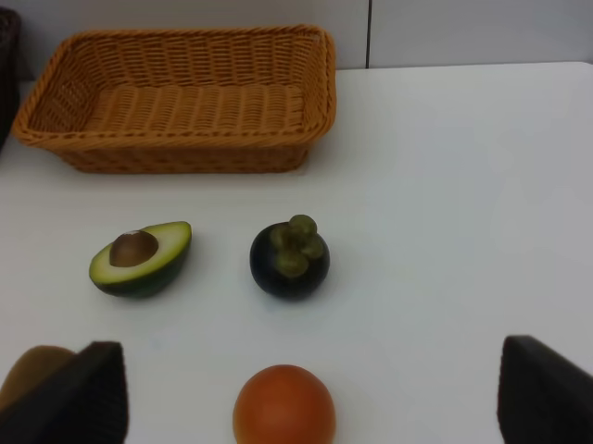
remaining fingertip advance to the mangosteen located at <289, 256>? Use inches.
10.8 in.
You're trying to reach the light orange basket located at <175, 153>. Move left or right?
Left.
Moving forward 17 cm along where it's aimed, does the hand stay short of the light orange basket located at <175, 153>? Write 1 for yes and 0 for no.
1
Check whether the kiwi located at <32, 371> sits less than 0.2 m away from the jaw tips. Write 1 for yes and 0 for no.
0
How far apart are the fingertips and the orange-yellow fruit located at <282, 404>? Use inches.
8.9 in.
